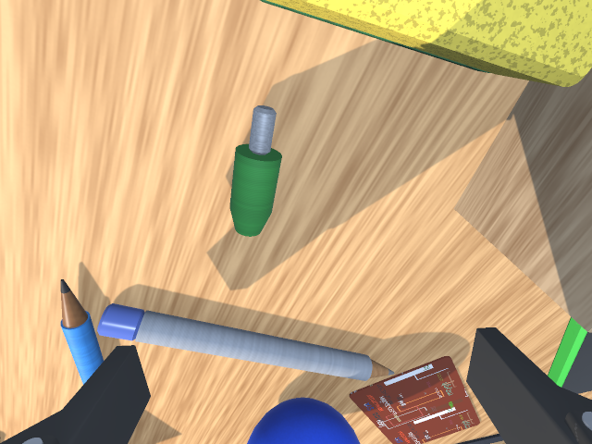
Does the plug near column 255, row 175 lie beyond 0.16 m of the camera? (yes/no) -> No.
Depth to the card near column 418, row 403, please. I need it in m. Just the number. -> 0.166
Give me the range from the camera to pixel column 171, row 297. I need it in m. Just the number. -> 0.108
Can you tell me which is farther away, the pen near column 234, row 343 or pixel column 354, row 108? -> pen near column 234, row 343
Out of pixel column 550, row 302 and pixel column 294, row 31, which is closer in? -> pixel column 294, row 31
